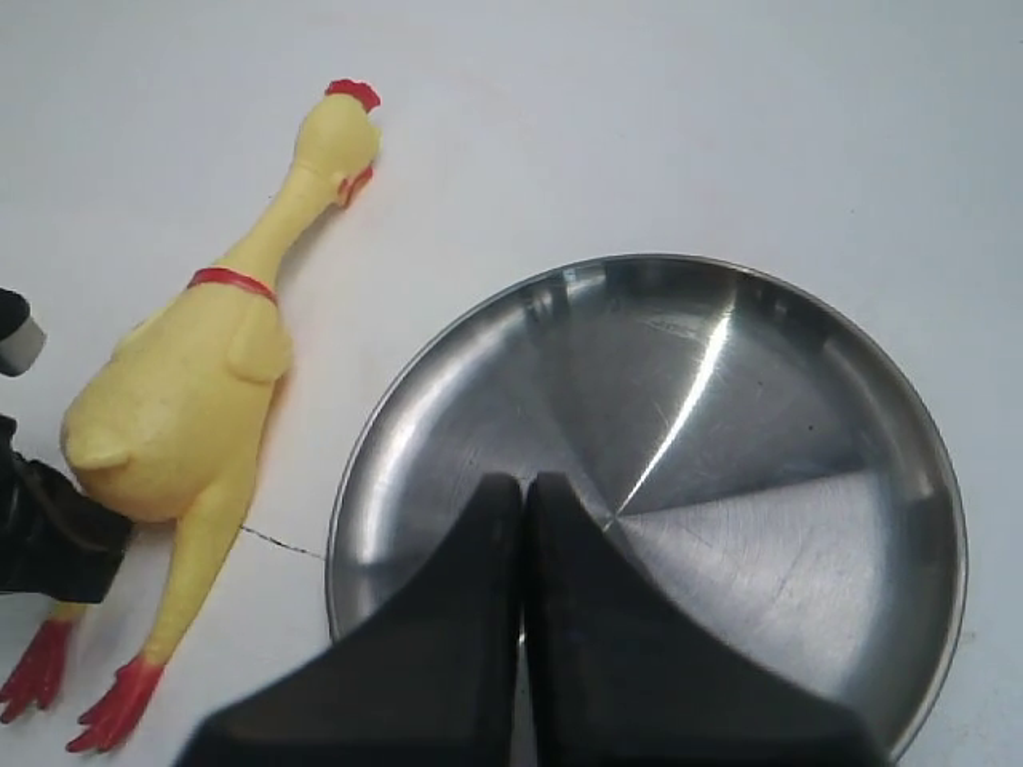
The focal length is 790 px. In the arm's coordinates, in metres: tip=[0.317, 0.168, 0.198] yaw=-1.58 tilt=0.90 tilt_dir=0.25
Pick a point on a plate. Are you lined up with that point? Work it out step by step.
Plate: at (800, 416)
Spot straight below the gripper: (678, 705)
Gap right in the picture ≈ 0.063 m
Gap up in the picture ≈ 0.114 m
Picture right, in the arm's axes = (cos(yaw), sin(yaw)) = (cos(-1.58), sin(-1.58)) = (-0.009, -1.000)
Picture up, in the arm's axes = (-sin(yaw), cos(yaw)) = (1.000, -0.009)
Move = gap right × picture right + gap up × picture up = 0.063 × (-0.009, -1.000) + 0.114 × (1.000, -0.009) = (0.113, -0.064) m
Goal = tip + move = (0.317, 0.168) + (0.113, -0.064) = (0.430, 0.104) m
Length of the move = √(0.113² + (-0.064)²) = 0.130 m
Lined up (within 0.02 m)? 0.130 ≥ 0.02, so no
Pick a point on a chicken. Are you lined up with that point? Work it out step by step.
Chicken: at (178, 401)
Spot straight below the gripper: (678, 705)
Gap right in the picture ≈ -0.207 m
Gap up in the picture ≈ 0.126 m
Picture right, in the arm's axes = (cos(yaw), sin(yaw)) = (cos(-1.58), sin(-1.58)) = (-0.009, -1.000)
Picture up, in the arm's axes = (-sin(yaw), cos(yaw)) = (1.000, -0.009)
Move = gap right × picture right + gap up × picture up = -0.207 × (-0.009, -1.000) + 0.126 × (1.000, -0.009) = (0.128, 0.206) m
Goal = tip + move = (0.317, 0.168) + (0.128, 0.206) = (0.445, 0.374) m
Length of the move = √(0.128² + 0.206²) = 0.243 m
Lined up (within 0.02 m)? 0.243 ≥ 0.02, so no
